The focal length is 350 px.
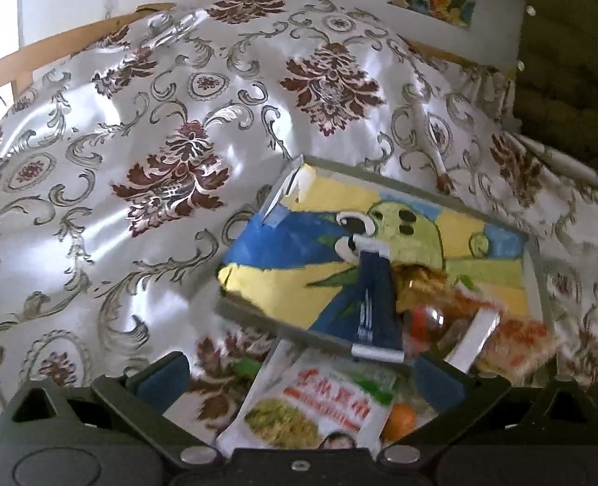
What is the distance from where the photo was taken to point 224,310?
321 mm

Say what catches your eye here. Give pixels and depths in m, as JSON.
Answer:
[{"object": "white stick pack", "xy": [478, 341], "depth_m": 0.290}, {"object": "orange packet", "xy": [518, 346], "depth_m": 0.282}, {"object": "thin white stick", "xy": [434, 160], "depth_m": 0.477}, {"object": "shallow grey-rimmed box", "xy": [279, 285], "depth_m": 0.360}, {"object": "dark blue sachet", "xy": [374, 313], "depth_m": 0.313}, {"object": "small orange sweet", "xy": [399, 418], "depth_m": 0.252}]

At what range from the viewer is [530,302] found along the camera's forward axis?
0.37 m

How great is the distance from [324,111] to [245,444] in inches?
17.85

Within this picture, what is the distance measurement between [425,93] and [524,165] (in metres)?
0.24

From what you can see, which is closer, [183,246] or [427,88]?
[183,246]

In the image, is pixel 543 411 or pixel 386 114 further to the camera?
pixel 386 114

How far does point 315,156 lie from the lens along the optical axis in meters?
0.47

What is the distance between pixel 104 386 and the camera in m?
0.08

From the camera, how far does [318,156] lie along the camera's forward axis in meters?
0.49

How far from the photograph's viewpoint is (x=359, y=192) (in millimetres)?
469

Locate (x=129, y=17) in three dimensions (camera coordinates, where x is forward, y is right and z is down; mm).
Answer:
(690, -441, -603)

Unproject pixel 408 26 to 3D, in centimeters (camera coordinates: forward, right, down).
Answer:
(81.4, 30.7, -62.2)

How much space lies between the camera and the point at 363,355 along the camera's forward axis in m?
0.27

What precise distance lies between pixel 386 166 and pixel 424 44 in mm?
596

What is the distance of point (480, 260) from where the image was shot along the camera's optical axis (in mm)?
418

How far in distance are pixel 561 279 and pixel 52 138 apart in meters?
0.77

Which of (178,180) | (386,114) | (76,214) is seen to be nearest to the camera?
(76,214)
